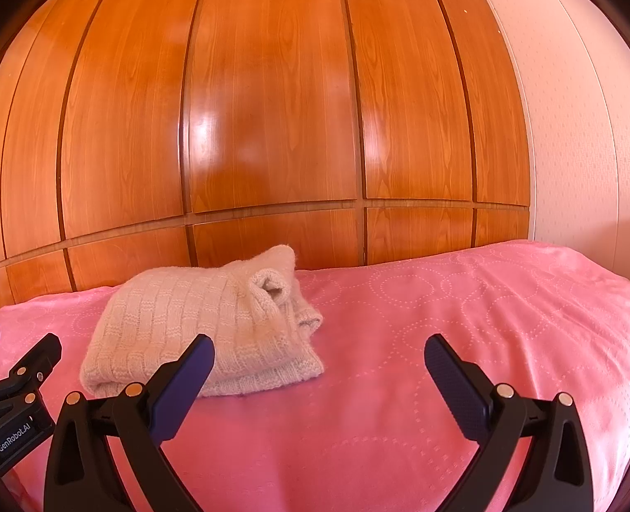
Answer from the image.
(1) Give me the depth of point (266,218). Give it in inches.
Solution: Its depth is about 20.9 in.
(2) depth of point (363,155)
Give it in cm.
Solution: Roughly 54.6 cm.
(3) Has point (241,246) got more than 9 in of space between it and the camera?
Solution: yes
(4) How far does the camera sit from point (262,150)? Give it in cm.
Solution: Looks like 49.6 cm.
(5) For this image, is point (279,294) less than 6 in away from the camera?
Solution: no
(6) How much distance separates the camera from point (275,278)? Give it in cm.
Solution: It's about 25.5 cm away.
